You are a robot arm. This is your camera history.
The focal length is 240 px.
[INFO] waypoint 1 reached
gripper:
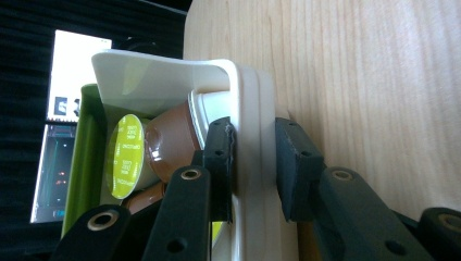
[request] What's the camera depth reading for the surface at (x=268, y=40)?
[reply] 7.7 inches
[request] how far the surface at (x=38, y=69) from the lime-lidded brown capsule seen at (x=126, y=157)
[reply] 69.2 inches
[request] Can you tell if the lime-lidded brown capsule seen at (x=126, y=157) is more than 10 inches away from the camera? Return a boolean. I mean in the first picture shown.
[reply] false
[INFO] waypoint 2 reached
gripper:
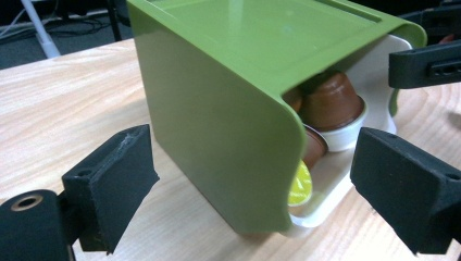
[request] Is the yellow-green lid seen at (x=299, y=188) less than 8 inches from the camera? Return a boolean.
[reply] true
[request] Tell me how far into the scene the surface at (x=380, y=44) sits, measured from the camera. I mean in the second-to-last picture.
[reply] 4.1 inches
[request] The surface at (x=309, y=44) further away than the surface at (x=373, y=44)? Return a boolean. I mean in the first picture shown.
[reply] true
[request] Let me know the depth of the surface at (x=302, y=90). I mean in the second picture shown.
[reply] 6.8 inches
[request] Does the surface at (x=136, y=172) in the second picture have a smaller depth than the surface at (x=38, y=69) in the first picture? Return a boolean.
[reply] true
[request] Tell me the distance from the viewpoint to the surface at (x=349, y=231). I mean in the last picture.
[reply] 7.3 inches
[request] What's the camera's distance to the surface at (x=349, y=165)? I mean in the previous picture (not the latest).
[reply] 4.5 inches
